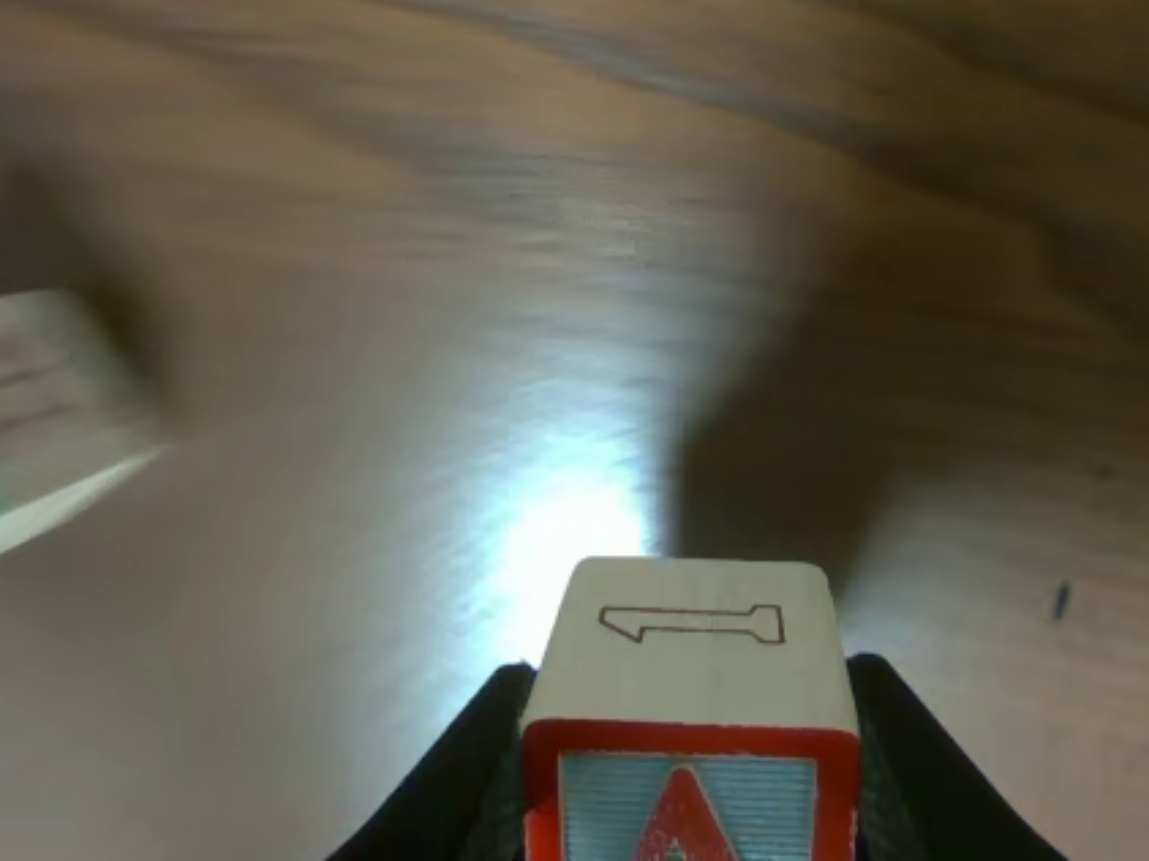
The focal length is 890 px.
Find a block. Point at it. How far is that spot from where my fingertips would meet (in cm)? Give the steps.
Where the fingertips would meet: at (673, 732), depth ≈ 9.5 cm
Block: at (692, 720), depth ≈ 7.3 cm
Ahead = object depth − fingertip depth = 7.3 − 9.5 = -2.2 cm
Right of the fingertips ≈ 0.2 cm
Down from the fingertips ≈ -0.9 cm
Total distance = √(ahead² + right² + down²) = √((-2.2)² + 0.2² + (-0.9)²) = 2.4 cm
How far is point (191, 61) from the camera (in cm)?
11.5
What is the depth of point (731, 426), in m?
0.116
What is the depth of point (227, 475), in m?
0.131
